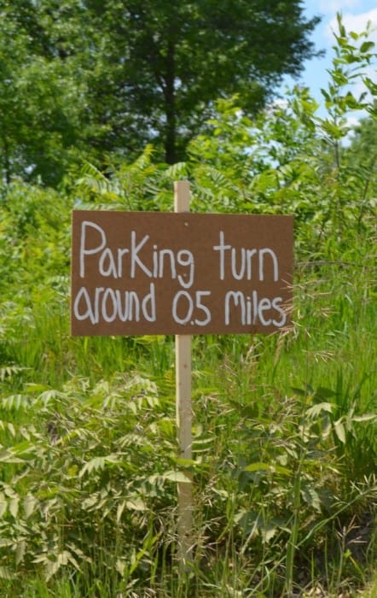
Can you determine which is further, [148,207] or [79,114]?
[79,114]

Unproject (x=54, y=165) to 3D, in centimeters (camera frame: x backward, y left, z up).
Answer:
(-2108, 306, 304)

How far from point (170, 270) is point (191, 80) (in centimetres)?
2442

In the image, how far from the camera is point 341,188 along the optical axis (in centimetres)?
629

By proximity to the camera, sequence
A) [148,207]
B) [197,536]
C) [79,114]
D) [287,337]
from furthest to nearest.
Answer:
[79,114] > [148,207] > [287,337] > [197,536]

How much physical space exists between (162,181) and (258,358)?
8.07ft

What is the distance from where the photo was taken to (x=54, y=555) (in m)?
3.28

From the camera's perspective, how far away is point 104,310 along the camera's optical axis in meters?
3.60

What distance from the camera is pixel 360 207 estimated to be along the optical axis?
6234 mm

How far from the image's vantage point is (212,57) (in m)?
25.5

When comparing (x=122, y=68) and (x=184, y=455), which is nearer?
(x=184, y=455)

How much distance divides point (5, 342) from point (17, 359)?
0.61 ft

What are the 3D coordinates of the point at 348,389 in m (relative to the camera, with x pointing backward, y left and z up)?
(-3.88, -0.67, -0.38)

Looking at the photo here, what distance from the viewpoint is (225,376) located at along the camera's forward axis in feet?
11.7

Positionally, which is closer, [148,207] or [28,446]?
[28,446]

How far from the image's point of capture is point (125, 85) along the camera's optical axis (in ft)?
89.8

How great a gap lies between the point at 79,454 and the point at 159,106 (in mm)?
24214

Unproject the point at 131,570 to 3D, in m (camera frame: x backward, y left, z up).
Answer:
(-3.16, 0.19, -0.93)

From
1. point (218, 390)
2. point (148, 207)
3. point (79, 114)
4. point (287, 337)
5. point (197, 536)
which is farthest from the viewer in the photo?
point (79, 114)

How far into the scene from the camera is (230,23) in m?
26.3

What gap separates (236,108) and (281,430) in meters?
4.22

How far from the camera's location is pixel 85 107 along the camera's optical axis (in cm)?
2439

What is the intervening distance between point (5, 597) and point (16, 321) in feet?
10.8
